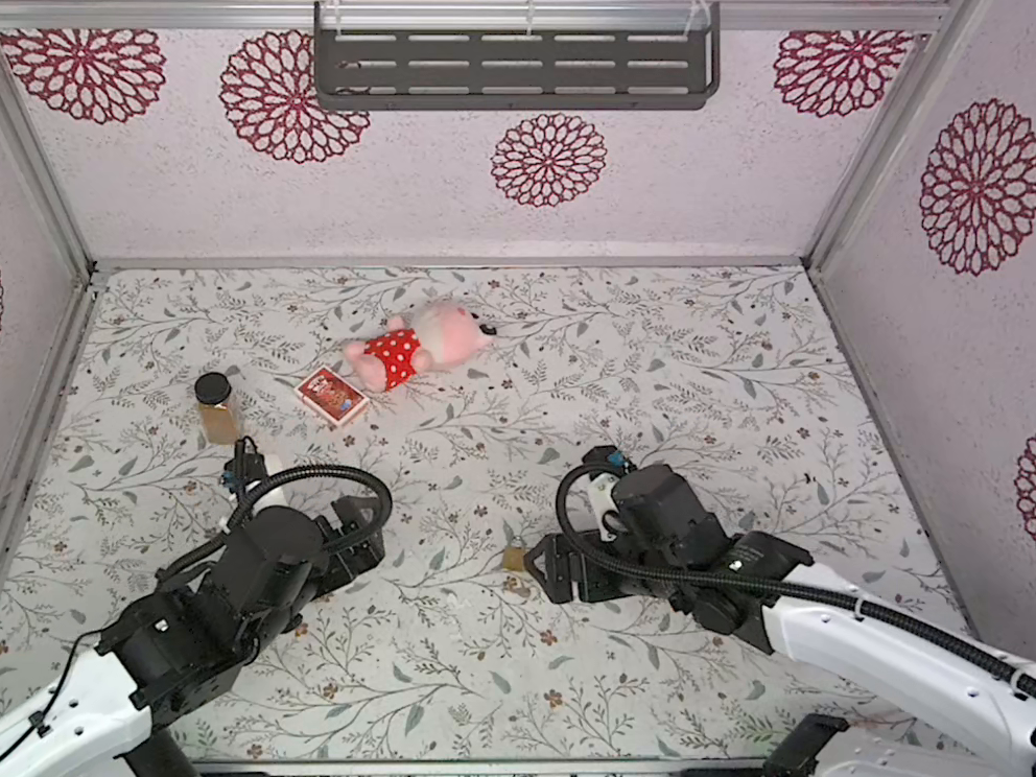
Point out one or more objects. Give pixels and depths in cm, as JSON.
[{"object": "red playing card box", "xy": [330, 394], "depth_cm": 105.5}, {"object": "brown spice jar black lid", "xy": [220, 420], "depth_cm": 98.0}]
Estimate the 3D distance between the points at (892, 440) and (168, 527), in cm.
98.1
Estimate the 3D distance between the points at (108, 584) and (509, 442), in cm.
51.9
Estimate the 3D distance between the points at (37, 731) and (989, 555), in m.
1.004
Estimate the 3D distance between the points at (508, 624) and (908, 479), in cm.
59.6
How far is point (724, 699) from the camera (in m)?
0.824
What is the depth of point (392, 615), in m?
0.883
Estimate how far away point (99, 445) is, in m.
1.030
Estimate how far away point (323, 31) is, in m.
0.943
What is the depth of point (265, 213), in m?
1.205
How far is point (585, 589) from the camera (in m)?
0.739
